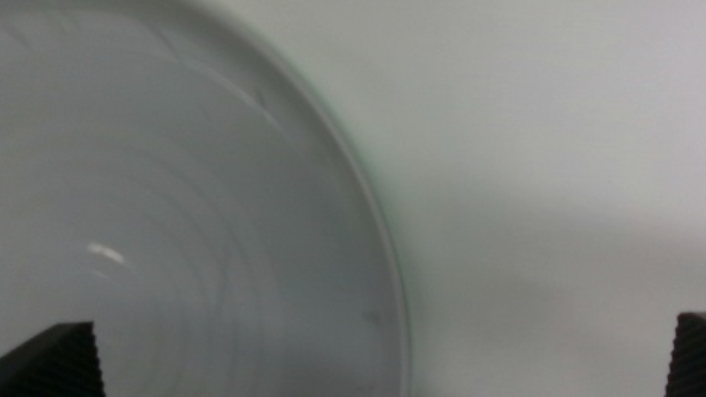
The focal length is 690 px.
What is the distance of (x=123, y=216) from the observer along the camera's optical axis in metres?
0.176

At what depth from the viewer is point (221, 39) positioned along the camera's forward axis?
16.9cm

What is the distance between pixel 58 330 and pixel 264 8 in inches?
3.52

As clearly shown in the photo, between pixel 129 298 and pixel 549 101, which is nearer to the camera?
pixel 549 101

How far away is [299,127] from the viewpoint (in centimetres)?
16.6

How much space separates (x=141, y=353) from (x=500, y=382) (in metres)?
0.089

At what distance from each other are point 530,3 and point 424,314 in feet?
0.246

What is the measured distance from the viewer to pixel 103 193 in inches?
6.95

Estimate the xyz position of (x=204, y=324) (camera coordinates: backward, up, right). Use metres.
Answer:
(-0.173, -0.031, -0.037)

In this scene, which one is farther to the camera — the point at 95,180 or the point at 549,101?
the point at 95,180

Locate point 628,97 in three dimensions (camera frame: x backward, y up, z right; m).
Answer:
(-0.152, 0.022, 0.060)

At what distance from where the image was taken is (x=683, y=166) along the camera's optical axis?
0.494 ft

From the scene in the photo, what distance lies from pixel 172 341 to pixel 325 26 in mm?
87

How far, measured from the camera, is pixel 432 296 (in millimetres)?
163

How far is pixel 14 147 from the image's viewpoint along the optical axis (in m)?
0.181

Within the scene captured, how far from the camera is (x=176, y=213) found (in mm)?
173

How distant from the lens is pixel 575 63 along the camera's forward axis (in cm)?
15.3

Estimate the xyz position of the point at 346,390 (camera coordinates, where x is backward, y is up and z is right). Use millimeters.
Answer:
(-167, -46, -1)

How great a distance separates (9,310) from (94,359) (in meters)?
0.080

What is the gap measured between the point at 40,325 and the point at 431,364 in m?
0.102
